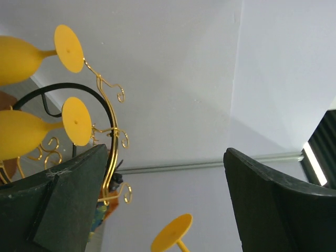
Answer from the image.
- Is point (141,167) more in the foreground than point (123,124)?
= Nope.
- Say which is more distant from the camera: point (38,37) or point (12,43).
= point (38,37)
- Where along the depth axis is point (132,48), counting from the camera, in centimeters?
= 54.5
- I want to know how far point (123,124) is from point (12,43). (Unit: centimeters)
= 49.7
